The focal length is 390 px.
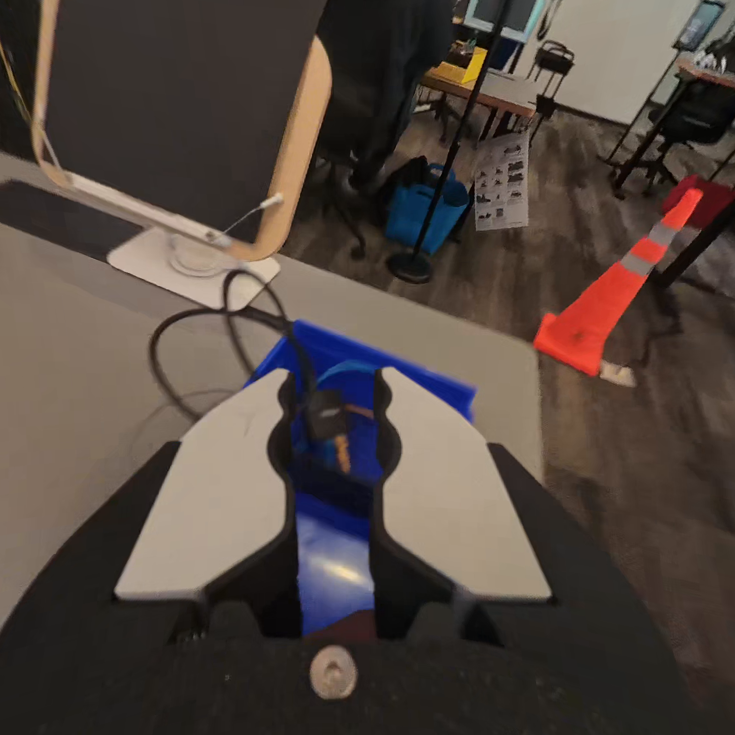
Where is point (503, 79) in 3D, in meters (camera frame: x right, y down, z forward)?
(0.673, -1.451, 2.210)

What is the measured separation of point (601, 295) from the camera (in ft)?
5.608

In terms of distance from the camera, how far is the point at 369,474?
1.421 feet

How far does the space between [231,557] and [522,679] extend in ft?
0.151

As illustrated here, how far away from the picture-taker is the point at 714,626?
3.669 feet

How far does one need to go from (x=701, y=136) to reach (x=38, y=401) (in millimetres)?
4971

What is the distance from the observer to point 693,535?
1330 mm

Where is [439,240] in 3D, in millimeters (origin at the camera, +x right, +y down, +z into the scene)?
(368, -662, 2205)

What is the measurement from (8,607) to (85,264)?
1.532 ft

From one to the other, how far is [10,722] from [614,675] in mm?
78

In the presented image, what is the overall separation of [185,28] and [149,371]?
0.373m

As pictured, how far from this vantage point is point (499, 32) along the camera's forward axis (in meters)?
1.455

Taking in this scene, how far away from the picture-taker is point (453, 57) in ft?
6.334

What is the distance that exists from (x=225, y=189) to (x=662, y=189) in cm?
494.9

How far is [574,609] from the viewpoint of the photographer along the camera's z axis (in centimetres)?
6.0

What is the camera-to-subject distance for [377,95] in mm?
1588

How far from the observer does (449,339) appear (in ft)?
2.124

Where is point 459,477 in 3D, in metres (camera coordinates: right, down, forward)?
(0.019, 0.024, 0.084)
